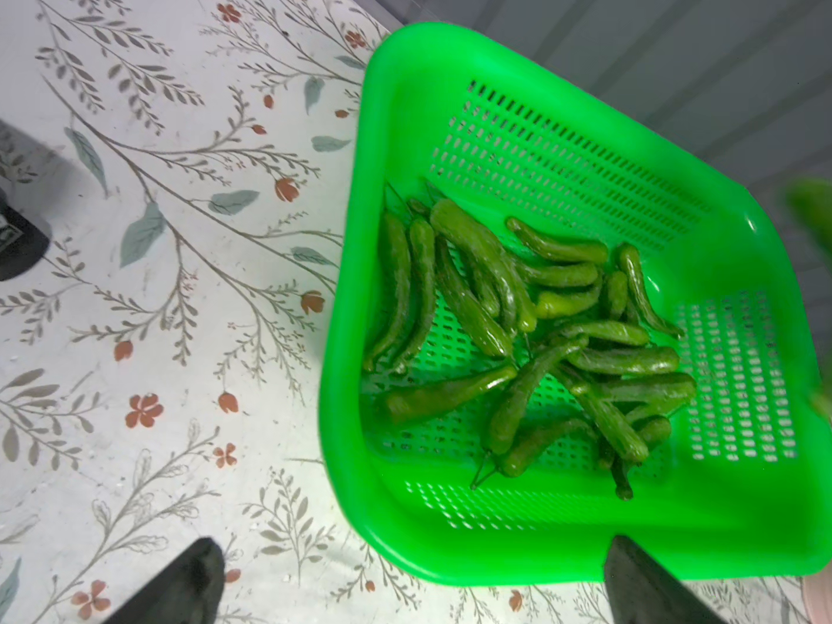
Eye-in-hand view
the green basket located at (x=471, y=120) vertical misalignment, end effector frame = up 8.7 cm
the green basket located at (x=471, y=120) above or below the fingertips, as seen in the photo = above
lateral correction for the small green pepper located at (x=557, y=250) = right
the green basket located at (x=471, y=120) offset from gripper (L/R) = right 4.1 cm
